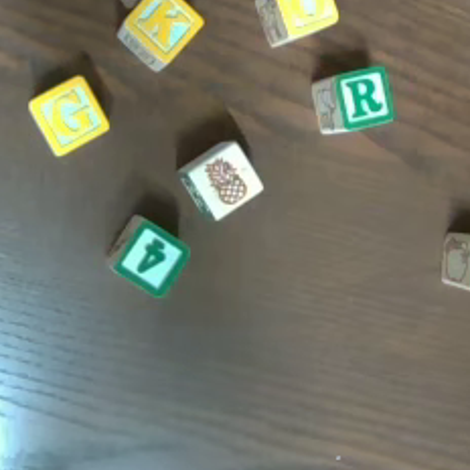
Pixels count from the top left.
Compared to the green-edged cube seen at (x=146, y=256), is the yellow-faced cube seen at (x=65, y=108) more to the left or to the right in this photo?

left

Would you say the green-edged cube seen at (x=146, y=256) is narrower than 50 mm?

yep

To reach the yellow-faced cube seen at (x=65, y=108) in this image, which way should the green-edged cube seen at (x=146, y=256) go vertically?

up

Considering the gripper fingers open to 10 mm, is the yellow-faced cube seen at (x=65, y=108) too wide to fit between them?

yep

